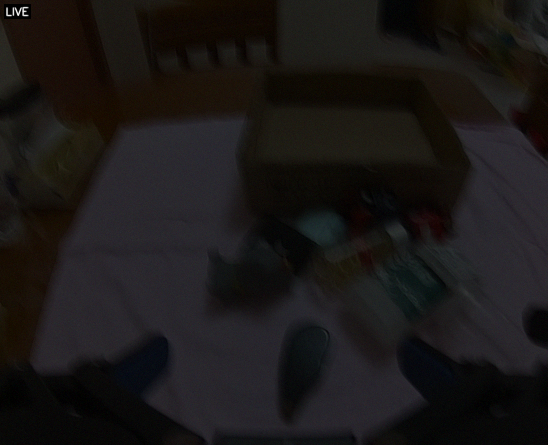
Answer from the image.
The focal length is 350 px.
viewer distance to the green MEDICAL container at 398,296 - 0.277 m
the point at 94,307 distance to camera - 0.331 m
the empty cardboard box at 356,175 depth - 0.353 m
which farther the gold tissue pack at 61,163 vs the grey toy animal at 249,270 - the gold tissue pack
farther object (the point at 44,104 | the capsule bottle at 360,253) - the point at 44,104
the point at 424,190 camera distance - 0.360 m
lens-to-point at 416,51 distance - 2.801 m
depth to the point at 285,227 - 0.357 m
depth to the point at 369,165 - 0.341 m
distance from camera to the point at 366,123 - 0.507 m
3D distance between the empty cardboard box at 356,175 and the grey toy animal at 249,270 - 0.147 m
